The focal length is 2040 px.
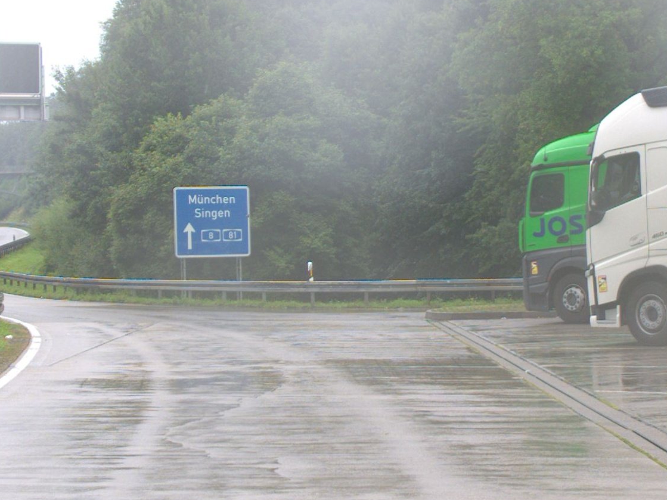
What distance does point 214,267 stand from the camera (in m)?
72.9

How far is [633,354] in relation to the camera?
30.8m

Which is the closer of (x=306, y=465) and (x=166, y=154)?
(x=306, y=465)

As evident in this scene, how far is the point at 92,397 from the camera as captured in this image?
21.0 m

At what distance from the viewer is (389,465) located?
14.4 metres

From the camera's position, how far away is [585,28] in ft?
140

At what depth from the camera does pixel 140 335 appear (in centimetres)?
3756

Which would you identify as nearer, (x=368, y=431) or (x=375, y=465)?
(x=375, y=465)

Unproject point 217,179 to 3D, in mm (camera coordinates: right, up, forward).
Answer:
(-4038, 2441, 71220)

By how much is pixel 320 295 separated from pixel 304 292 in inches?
43.0

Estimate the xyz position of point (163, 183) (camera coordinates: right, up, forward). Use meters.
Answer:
(-6.03, 2.34, 72.22)

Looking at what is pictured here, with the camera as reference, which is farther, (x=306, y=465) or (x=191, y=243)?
(x=191, y=243)

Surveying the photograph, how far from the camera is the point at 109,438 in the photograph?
661 inches

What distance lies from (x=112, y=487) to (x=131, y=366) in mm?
13818

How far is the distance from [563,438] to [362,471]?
8.66ft

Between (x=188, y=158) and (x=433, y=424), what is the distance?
178ft

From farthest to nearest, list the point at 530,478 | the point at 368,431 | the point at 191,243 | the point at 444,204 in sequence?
1. the point at 444,204
2. the point at 191,243
3. the point at 368,431
4. the point at 530,478

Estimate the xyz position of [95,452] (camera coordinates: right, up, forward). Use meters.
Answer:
(-1.80, -1.52, 15.37)

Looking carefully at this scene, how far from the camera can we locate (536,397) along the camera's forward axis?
71.1ft

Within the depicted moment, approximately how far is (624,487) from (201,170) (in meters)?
58.5

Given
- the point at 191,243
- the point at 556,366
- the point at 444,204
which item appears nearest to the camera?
the point at 556,366

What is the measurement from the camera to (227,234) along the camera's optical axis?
66.7 meters

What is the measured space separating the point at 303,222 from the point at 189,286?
7869mm
